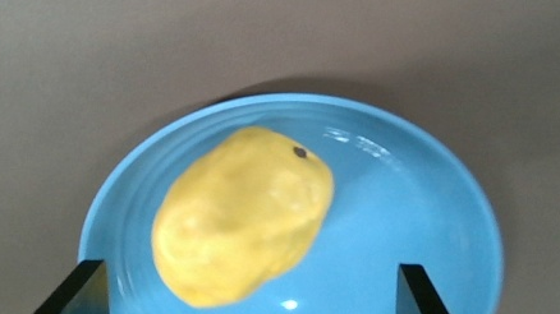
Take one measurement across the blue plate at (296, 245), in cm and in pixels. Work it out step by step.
Real size ~ 19.4 cm
Endpoints: (81, 245), (500, 245)
Apparent size = 500 - 81 = 419 px
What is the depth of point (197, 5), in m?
0.210
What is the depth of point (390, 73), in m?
0.219
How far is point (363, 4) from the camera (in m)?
0.210
